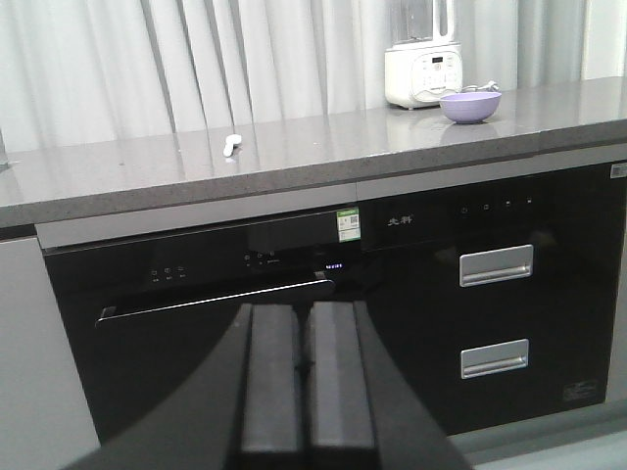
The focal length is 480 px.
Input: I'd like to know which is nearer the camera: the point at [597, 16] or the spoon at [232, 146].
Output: The spoon at [232, 146].
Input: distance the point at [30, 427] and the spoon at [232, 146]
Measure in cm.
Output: 71.5cm.
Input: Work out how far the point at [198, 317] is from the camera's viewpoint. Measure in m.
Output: 0.948m.
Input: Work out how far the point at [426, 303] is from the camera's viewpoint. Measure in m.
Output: 1.054m.
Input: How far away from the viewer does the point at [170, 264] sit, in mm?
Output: 933mm.
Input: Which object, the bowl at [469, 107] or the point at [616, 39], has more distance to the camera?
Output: The point at [616, 39].
